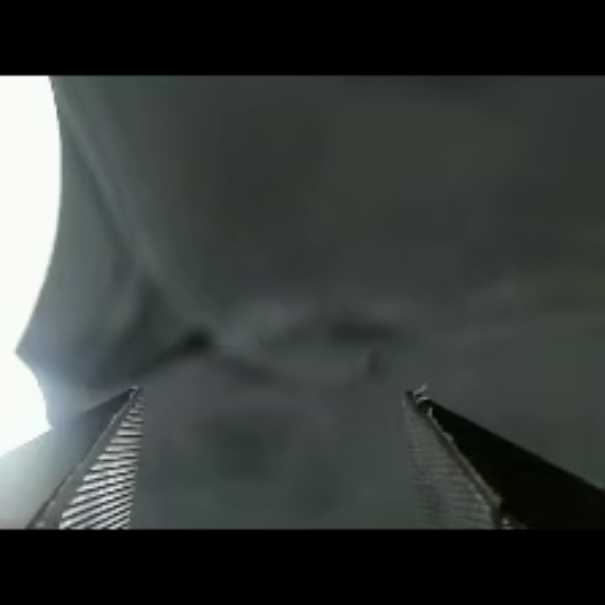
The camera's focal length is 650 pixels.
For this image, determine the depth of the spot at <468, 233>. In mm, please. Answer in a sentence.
Seen from the camera, the spot at <468, 233> lies at a depth of 207 mm.
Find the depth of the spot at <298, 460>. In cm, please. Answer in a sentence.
From where the picture was taken, the spot at <298, 460> is about 25.8 cm away.
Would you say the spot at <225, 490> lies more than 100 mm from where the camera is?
Yes
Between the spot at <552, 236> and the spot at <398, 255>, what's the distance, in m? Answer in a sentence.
The Euclidean distance from the spot at <552, 236> to the spot at <398, 255> measures 0.049 m.
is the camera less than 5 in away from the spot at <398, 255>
No
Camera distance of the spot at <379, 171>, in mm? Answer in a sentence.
The range from the camera to the spot at <379, 171> is 196 mm.
